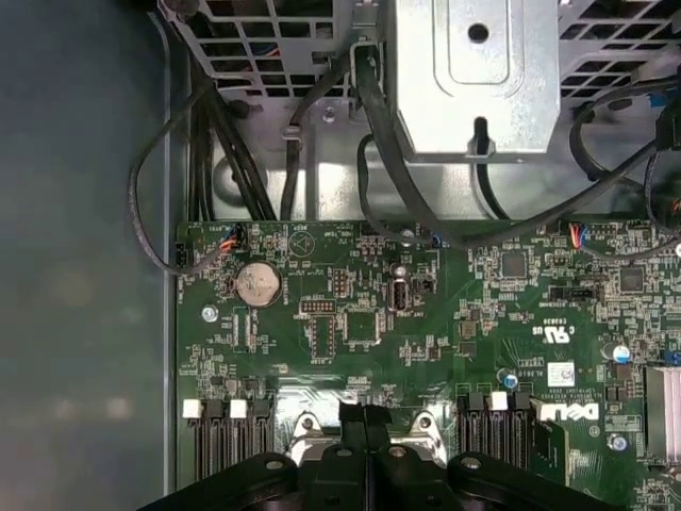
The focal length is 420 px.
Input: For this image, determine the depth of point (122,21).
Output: 0.159 m
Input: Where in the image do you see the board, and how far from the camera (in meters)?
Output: (351,318), 0.204 m
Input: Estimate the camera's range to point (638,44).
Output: 0.163 m
